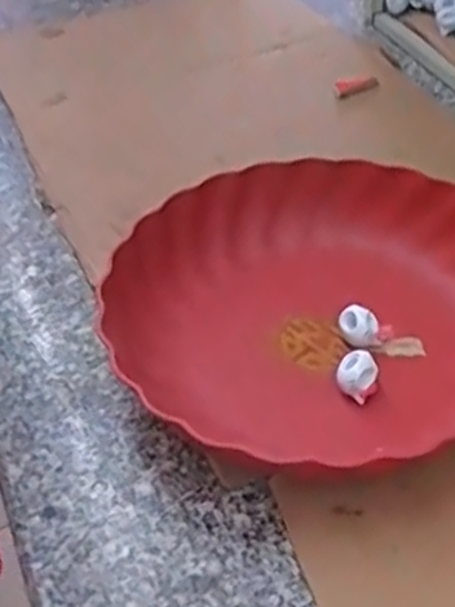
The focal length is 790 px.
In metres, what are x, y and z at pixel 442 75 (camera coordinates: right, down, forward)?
(0.192, -0.202, 0.712)

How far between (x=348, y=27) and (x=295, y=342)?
0.455 meters

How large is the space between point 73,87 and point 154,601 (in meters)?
0.523

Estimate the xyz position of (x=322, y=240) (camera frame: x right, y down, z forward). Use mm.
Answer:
(64, -42, 535)

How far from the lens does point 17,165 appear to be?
2.167ft

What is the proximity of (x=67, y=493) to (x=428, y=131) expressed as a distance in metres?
0.424

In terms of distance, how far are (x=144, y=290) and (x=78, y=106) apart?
1.055ft

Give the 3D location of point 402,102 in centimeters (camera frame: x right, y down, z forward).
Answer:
(15.1, -17.1, 68.8)

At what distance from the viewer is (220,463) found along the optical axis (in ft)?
1.357

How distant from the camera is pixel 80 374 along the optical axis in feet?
1.555

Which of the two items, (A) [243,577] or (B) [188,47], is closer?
(A) [243,577]

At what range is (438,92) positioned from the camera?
0.702 meters

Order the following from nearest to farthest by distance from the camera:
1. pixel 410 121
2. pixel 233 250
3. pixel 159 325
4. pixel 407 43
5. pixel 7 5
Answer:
pixel 159 325
pixel 233 250
pixel 410 121
pixel 407 43
pixel 7 5

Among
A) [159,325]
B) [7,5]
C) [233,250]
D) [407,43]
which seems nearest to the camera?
[159,325]

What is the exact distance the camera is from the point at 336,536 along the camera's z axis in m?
0.378

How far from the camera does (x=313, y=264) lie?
1.740 ft

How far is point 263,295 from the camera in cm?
51.1

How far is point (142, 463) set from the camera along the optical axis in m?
0.423

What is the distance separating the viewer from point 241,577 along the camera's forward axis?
369 mm

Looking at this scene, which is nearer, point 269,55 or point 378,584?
point 378,584

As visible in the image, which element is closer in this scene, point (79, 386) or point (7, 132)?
point (79, 386)

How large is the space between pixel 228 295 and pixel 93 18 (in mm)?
488

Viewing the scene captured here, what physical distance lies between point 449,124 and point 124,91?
29.2 centimetres
